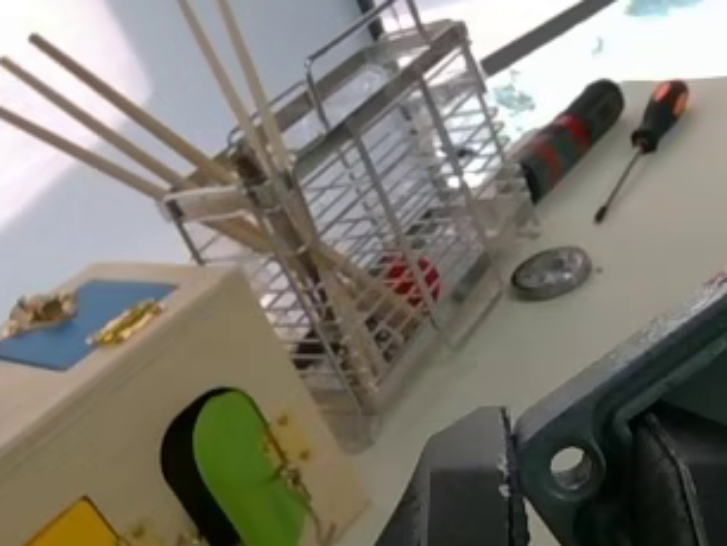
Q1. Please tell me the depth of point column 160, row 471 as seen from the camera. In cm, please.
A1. approximately 35.1 centimetres

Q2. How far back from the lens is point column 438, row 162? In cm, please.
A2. approximately 53.3 centimetres

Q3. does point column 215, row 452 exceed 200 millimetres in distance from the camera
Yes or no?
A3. yes

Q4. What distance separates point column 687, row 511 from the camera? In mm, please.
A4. approximately 73 millimetres

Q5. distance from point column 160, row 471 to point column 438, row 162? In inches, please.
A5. approximately 10.0 inches

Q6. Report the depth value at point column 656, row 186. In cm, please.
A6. approximately 61.6 centimetres

